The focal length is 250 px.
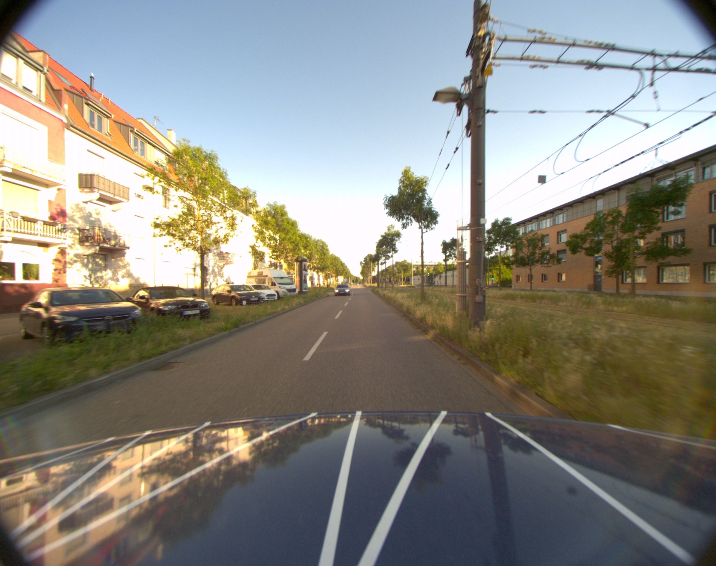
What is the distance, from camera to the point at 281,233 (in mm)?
23830

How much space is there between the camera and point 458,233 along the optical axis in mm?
6782

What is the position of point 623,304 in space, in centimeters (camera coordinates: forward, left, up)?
(1246, -1310, -92)

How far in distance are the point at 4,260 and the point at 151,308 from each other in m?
11.2

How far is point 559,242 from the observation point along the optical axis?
41.9 metres

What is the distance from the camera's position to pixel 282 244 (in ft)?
88.3

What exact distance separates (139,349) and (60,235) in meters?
15.2

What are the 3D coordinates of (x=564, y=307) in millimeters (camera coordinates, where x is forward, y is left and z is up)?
(14612, -11927, -1245)

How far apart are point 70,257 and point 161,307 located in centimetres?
1253

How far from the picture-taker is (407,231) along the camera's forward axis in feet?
49.7

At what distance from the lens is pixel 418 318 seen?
9.44 metres

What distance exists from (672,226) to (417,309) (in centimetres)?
3519

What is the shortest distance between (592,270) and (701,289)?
38.4ft

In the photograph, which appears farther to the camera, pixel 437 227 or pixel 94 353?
pixel 437 227

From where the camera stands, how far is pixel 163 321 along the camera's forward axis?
722 centimetres

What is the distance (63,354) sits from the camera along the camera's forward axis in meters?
5.13

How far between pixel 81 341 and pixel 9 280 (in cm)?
1366

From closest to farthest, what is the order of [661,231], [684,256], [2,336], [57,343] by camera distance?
1. [57,343]
2. [2,336]
3. [684,256]
4. [661,231]

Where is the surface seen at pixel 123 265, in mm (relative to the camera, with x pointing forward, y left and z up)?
(18378, 17234, 1460)

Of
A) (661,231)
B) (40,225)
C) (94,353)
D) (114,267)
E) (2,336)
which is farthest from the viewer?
(661,231)

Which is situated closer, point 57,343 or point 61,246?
point 57,343

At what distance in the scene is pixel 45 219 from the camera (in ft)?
45.1
